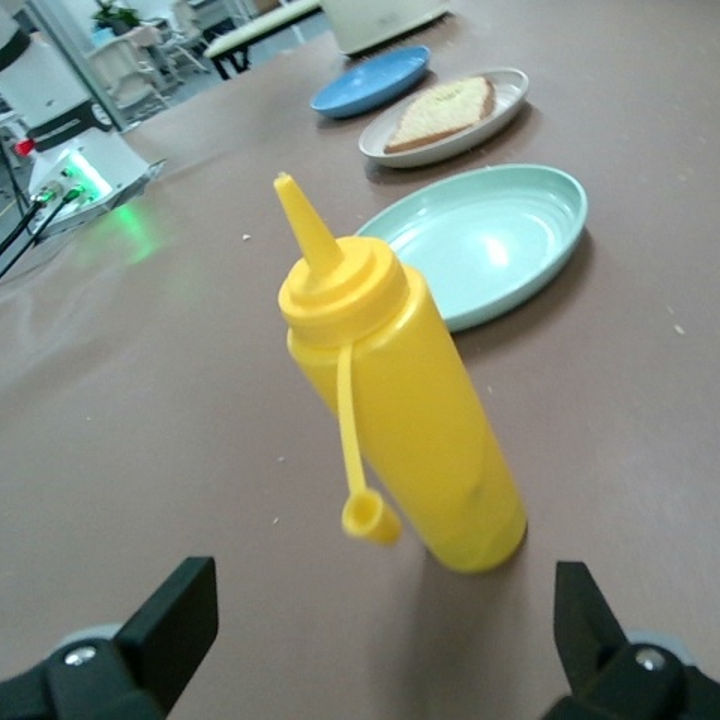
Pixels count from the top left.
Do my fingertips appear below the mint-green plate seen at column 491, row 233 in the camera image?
yes
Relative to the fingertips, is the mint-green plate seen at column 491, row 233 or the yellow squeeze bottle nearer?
the yellow squeeze bottle
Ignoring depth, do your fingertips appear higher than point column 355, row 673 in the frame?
yes
